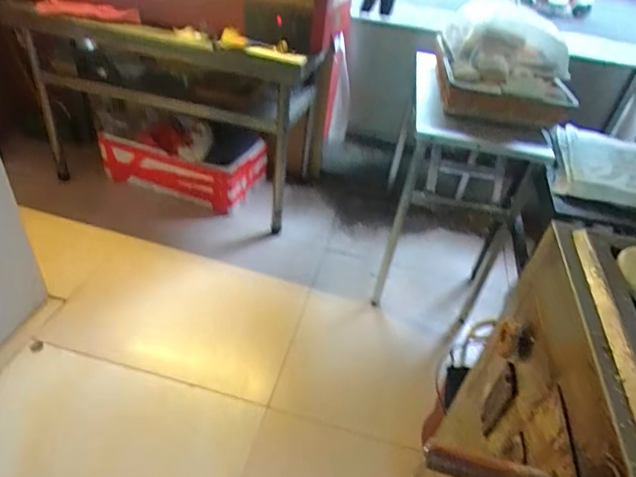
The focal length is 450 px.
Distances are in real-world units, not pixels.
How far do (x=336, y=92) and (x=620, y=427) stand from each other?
1.846 m

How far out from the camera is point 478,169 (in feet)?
4.940

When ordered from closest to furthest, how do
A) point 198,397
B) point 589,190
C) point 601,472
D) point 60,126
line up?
point 601,472, point 589,190, point 198,397, point 60,126

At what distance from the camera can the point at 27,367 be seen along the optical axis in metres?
1.421

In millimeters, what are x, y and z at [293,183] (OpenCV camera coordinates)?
(-134, -299, 2455)

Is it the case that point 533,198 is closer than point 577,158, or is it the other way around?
point 577,158

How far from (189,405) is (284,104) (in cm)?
113.6

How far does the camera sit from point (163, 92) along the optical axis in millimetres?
1872

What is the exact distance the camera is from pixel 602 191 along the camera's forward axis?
121.6 cm

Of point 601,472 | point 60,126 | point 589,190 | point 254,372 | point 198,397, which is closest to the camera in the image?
point 601,472

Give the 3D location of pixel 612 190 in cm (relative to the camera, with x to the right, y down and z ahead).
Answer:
(79.5, -13.0, 121.2)

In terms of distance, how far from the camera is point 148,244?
1.977 m

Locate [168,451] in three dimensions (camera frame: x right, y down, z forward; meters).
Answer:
(-0.430, 0.613, 1.291)

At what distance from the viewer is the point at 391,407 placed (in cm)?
135.8

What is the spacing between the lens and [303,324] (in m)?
1.861

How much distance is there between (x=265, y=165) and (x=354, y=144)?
18.32 inches

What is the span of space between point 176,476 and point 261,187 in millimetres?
1231

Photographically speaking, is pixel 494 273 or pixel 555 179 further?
pixel 494 273

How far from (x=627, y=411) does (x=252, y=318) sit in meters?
1.617

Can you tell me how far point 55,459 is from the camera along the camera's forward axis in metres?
1.256

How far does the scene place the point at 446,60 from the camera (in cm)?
157.4

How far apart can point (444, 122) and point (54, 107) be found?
1.773m

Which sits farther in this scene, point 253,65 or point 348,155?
point 348,155
